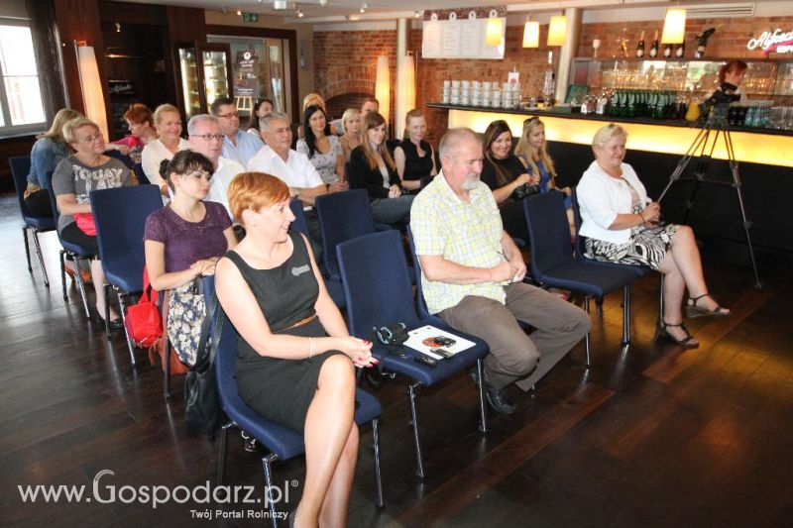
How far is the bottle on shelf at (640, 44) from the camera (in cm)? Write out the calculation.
Opposite edges: (642, 31), (639, 58)
Actual size ≈ 32.3 cm
Size in pixels = sqrt((642 - 639)^2 + (58 - 31)^2) = 27 px
Focal length ≈ 580 px
Depth = focal length * actual size / size in pixels = 580 * 32.3 / 27 = 693.9 cm
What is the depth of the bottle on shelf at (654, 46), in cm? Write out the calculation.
Opposite edges: (655, 31), (652, 58)
Actual size ≈ 31.1 cm
Size in pixels = sqrt((655 - 652)^2 + (58 - 31)^2) = 27 px
Depth = focal length * actual size / size in pixels = 580 * 31.1 / 27 = 668.1 cm
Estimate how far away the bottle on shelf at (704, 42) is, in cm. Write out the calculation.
Opposite edges: (711, 27), (697, 58)
Actual size ≈ 38.0 cm
Size in pixels = sqrt((711 - 697)^2 + (58 - 27)^2) = 34 px
Depth = focal length * actual size / size in pixels = 580 * 38.0 / 34 = 648.2 cm
